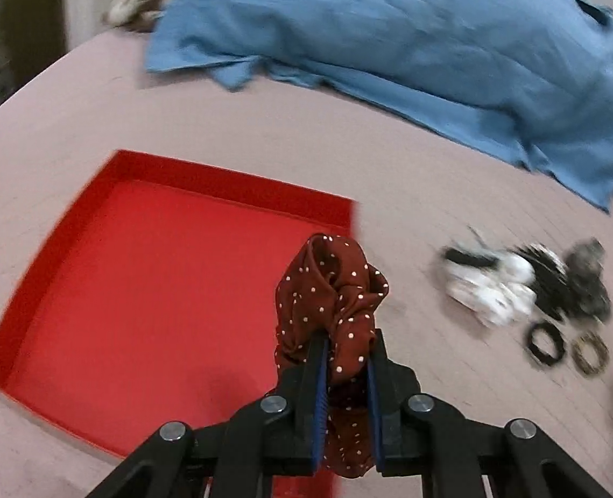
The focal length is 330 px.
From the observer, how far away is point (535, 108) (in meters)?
0.44

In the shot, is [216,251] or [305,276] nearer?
[305,276]

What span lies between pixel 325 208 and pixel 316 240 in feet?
0.54

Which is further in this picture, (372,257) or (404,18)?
(404,18)

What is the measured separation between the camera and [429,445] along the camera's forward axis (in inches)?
2.48

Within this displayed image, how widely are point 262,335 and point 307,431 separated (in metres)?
0.16

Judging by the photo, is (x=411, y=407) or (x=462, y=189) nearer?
(x=411, y=407)

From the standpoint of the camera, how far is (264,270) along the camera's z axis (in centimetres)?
25.8

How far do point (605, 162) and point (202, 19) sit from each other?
819 mm

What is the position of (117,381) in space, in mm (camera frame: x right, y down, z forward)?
(-128, 85, 182)

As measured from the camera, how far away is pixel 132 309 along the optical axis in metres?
0.22

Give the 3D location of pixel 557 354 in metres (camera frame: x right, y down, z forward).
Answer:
(0.250, 0.108, 0.252)

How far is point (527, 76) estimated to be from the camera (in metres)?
0.41

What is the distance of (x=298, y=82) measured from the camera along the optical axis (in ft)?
1.62

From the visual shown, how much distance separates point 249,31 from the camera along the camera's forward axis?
452mm

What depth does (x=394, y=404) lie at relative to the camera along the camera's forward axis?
7.7 centimetres

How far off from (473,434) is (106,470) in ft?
0.68
